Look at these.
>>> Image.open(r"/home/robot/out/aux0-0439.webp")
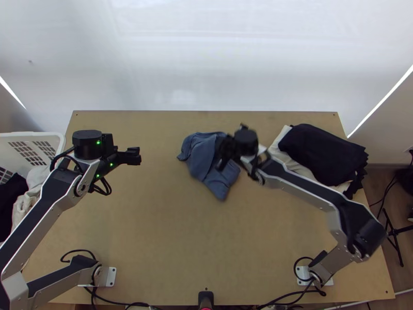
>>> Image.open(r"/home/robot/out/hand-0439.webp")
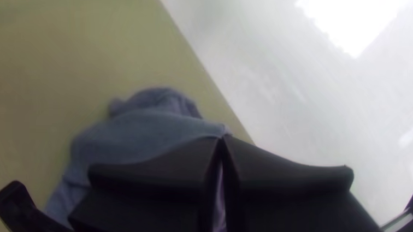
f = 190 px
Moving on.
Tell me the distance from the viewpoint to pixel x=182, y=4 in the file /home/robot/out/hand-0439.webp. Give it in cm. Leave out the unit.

65.2

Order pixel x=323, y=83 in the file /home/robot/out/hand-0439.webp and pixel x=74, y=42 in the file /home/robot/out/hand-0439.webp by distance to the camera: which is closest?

pixel x=74, y=42 in the file /home/robot/out/hand-0439.webp

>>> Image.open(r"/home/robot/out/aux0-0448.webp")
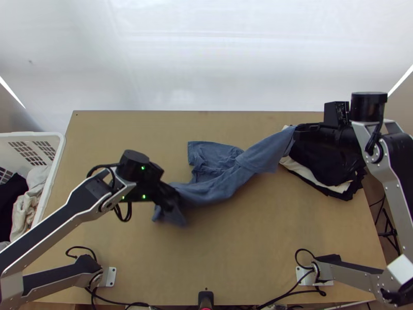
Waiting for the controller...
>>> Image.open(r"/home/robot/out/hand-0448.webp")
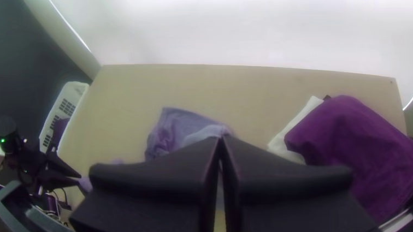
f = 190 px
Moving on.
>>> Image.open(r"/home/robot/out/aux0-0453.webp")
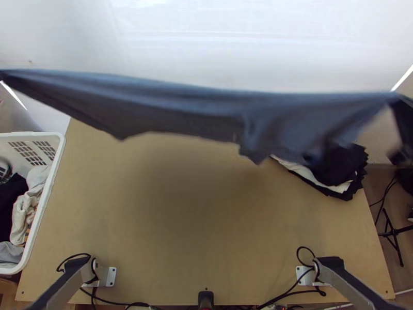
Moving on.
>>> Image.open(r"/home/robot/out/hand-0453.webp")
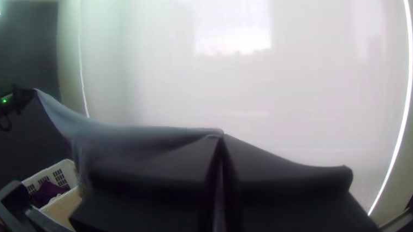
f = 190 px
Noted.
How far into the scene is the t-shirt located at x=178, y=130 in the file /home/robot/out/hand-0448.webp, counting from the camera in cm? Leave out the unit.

50.4

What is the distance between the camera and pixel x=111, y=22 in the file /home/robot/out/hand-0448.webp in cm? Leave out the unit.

72.4

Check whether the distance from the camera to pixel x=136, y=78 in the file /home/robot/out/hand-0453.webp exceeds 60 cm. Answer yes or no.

Yes

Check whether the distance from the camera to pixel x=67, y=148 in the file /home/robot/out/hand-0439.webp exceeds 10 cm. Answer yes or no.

Yes

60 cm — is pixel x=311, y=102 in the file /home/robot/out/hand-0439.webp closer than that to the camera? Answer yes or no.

Yes

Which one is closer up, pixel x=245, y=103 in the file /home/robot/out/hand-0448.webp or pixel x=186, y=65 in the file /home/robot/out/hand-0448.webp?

pixel x=245, y=103 in the file /home/robot/out/hand-0448.webp

